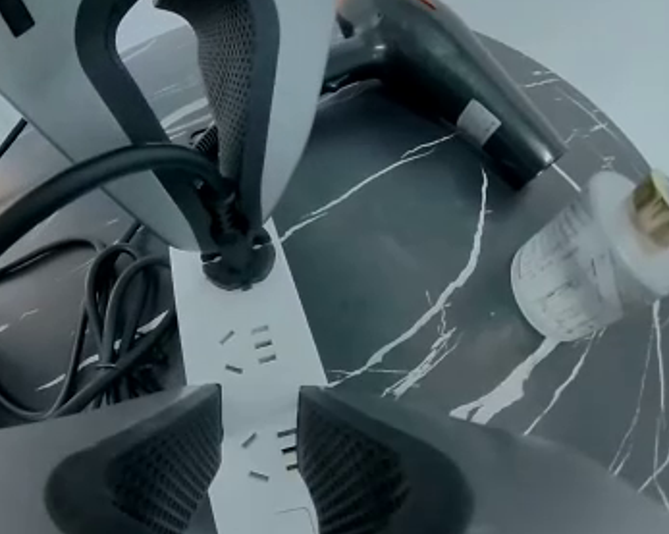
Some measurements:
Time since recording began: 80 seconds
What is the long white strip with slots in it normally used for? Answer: It is a power strip, used to plug several electrical devices into one supply.
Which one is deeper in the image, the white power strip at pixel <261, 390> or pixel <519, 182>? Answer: pixel <519, 182>
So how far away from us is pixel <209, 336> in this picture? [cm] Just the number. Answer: 11.8
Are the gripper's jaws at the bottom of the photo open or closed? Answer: They are open, with a gap between them.
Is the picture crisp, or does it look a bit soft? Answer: It looks a bit soft and blurry, with a cool, bluish tint.
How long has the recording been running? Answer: 80 seconds
